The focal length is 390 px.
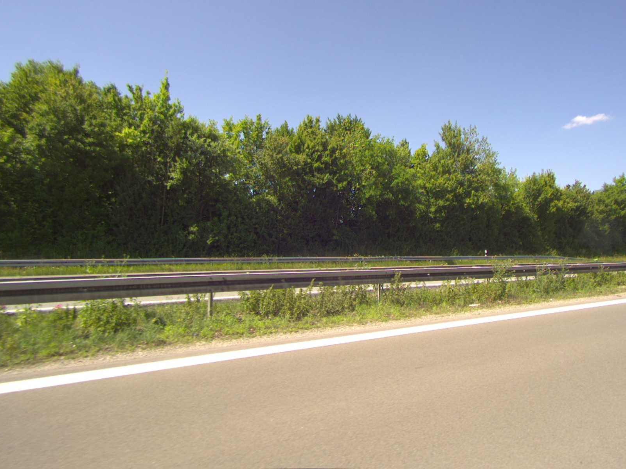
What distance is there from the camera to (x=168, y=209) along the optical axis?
1096 inches

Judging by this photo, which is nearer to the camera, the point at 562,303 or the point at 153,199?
the point at 562,303

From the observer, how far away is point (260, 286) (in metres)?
7.37

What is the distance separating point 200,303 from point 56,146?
21620 millimetres

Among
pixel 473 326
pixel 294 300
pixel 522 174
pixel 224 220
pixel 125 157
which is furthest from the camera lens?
pixel 522 174

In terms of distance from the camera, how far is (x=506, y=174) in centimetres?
4913

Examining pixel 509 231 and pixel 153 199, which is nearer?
pixel 153 199

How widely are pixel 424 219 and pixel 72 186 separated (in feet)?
104

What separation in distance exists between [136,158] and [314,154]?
13870mm

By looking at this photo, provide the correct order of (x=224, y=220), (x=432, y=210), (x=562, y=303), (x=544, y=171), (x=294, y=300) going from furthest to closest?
1. (x=544, y=171)
2. (x=432, y=210)
3. (x=224, y=220)
4. (x=562, y=303)
5. (x=294, y=300)

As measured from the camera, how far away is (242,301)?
298 inches

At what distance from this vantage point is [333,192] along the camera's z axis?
112 feet

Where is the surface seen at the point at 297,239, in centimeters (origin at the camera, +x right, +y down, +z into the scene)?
(-135, 41, 3313)

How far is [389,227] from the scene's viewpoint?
3834 cm

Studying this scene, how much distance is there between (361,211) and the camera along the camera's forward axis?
121ft

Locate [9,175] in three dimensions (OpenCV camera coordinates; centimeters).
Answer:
(-1822, -342, 2308)

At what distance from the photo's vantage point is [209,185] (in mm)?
29090

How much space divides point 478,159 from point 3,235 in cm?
4146

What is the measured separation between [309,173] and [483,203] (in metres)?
24.4

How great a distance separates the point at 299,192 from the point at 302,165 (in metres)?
2.23

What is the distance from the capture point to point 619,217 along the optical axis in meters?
63.6

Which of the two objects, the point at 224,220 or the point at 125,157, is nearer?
the point at 125,157

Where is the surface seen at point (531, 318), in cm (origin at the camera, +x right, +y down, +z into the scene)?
(417, 154, 737)
